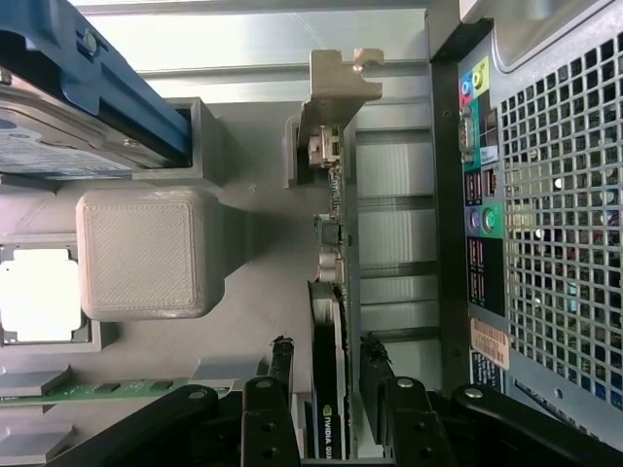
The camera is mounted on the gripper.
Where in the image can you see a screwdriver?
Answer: Not found.
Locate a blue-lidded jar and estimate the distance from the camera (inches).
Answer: Can't see any blue-lidded jar.
Camera-to-surface at x=452, y=212 range, in inches? A rough figure will do.
Answer: 8 inches.
Estimate the real-world distance between the surface at x=327, y=89 and the surface at x=200, y=81. In inches, please. A rough figure will do.
Answer: 6 inches.
The surface at x=534, y=355 from the grey block located at x=146, y=252, distance, in inches? A rough figure will do.
Answer: 6 inches.
